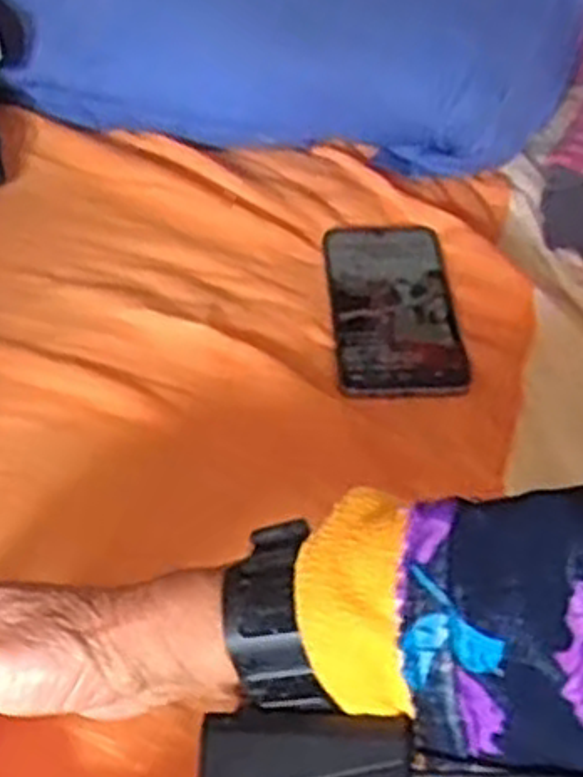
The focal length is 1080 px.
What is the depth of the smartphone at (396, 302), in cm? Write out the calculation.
Edge pixels: (394, 226), (394, 398)
Physical span across the view: about 10.8 cm
Span in pixels = 398 - 226 = 172 px
Depth = focal length * physical span / span in pixels = 1080 * 10.8 / 172 = 67.8 cm
